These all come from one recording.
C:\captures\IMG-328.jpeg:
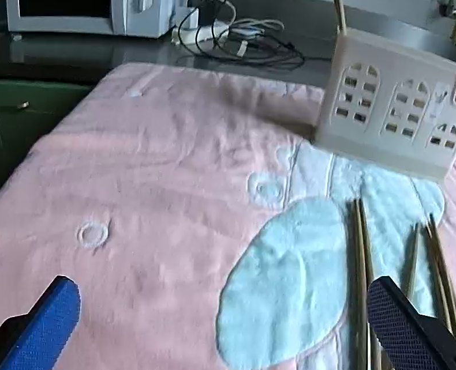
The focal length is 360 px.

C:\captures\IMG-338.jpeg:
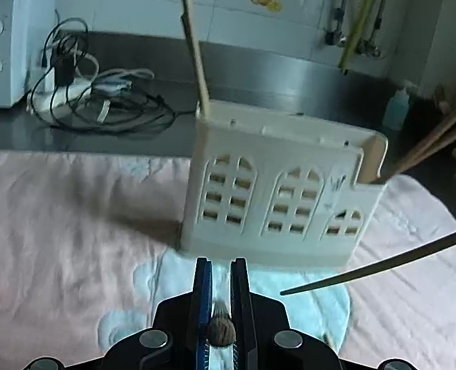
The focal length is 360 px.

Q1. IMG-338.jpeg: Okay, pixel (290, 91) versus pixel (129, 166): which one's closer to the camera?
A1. pixel (129, 166)

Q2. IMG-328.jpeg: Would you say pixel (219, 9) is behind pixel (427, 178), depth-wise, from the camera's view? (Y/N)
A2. Y.

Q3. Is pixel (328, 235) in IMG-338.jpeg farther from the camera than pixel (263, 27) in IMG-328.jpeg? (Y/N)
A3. N.

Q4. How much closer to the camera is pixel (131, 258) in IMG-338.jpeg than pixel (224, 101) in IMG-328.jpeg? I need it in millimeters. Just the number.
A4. 162

